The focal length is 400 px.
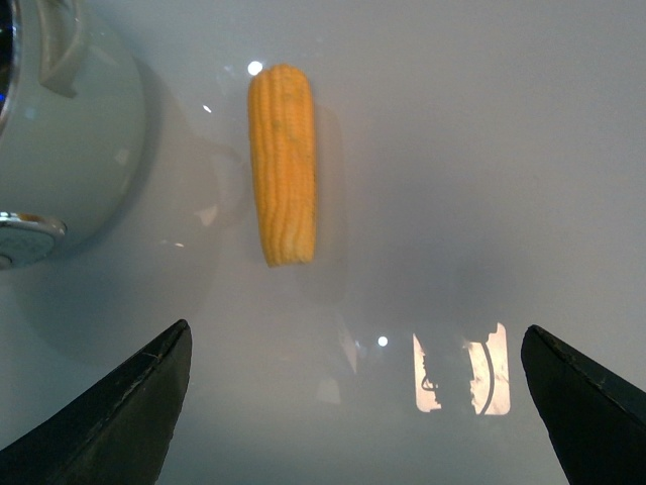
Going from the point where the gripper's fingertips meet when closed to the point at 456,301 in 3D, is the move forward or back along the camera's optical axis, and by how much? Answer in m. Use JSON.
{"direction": "forward", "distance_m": 0.204}

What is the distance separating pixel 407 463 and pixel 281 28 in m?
0.377

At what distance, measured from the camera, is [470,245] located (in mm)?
306

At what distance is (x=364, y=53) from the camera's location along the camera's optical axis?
336 mm

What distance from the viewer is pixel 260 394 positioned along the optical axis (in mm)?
335

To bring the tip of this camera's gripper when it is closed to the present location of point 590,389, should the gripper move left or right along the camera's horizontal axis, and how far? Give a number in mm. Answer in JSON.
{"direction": "right", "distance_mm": 43}

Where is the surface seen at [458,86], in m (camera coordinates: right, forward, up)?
(0.108, 0.318, 0.128)

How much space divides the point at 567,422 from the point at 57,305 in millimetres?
437

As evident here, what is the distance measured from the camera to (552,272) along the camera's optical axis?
291mm

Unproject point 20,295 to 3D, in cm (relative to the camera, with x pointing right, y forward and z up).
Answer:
(-30.5, 40.1, -4.9)

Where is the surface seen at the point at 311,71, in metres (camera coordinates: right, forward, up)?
(-0.010, 0.345, 0.151)

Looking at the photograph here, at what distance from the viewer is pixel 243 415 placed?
1.104ft

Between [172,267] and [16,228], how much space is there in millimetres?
120

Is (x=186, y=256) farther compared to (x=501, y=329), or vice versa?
(x=186, y=256)

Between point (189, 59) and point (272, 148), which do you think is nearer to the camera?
point (272, 148)

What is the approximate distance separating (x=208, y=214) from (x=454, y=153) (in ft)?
0.708

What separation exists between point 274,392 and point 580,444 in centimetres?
28.0

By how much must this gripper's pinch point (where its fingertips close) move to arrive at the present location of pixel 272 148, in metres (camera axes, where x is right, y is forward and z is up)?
(-0.045, 0.194, 0.095)

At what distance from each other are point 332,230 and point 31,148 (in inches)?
8.53

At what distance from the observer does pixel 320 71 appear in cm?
34.3

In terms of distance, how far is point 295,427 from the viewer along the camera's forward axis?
32.6cm

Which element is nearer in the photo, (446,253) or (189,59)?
(446,253)

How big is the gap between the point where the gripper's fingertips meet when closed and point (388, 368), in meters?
0.228

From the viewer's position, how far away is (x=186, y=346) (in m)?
0.099

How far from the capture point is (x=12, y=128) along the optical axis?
9.77 inches
